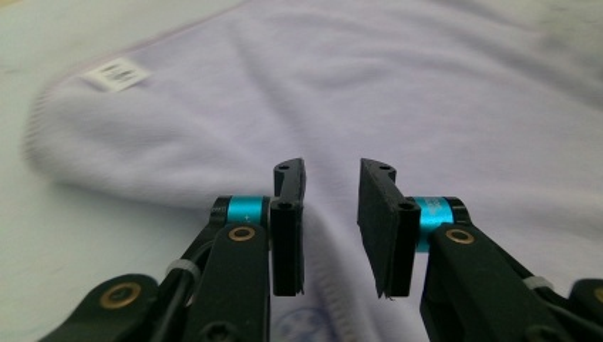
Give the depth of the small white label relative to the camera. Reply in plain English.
From the lens, the small white label is about 183 mm away.
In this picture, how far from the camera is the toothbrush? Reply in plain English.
I can't tell, because I don't see any toothbrush.
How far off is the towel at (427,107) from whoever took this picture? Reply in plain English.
Along the camera's viewing axis, the towel at (427,107) is 188 mm out.
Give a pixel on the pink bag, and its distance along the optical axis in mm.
I can't spot any pink bag.
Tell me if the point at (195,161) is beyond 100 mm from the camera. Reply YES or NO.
YES
